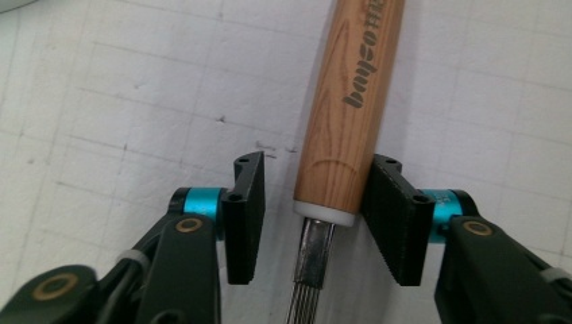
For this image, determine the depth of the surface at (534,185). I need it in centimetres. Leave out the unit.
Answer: 10.5
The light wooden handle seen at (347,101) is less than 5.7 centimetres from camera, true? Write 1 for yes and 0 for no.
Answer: 0
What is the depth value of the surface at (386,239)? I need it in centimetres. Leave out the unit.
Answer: 7.9
